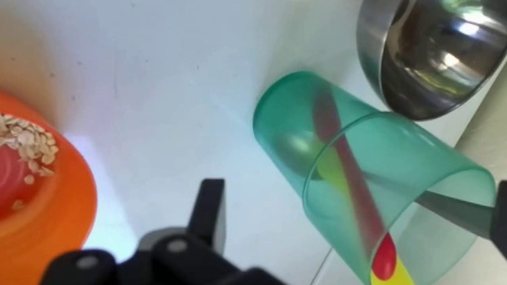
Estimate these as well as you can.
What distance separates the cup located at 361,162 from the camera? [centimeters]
25.9 centimeters.
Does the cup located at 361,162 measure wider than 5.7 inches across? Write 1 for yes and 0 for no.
0
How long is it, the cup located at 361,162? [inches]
That's around 6.1 inches.
